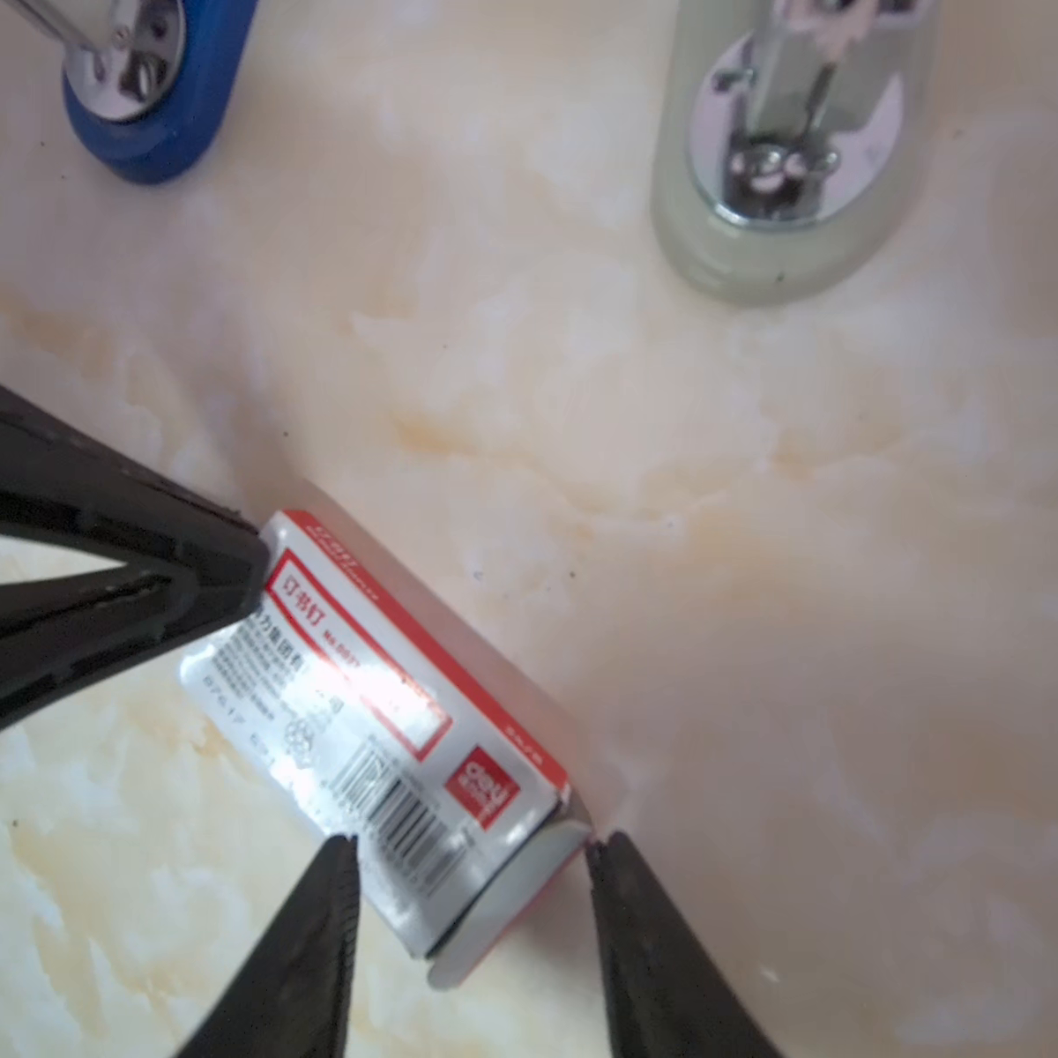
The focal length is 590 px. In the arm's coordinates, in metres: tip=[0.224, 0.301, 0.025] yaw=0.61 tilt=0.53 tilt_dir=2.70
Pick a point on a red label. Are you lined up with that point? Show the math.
Red label: pixel (480, 784)
Spot straight below the gripper: (476, 851)
Offset right in the picture ≈ 0.000 m
Offset up in the picture ≈ 0.009 m
Picture right, in the arm's axes = (cos(yaw), sin(yaw)) = (cos(0.61), sin(0.61)) = (0.820, 0.573)
Picture up, in the arm's axes = (-sin(yaw), cos(yaw)) = (-0.573, 0.820)
Move = offset right × picture right + offset up × picture up = 0.000 × (0.820, 0.573) + 0.009 × (-0.573, 0.820) = (-0.005, 0.007) m
Goal = tip + move = (0.224, 0.301) + (-0.005, 0.007) = (0.219, 0.308) m
Length of the move = √((-0.005)² + 0.007²) = 0.009 m
Lined up (within 0.02 m)? 0.009 < 0.02, so yes
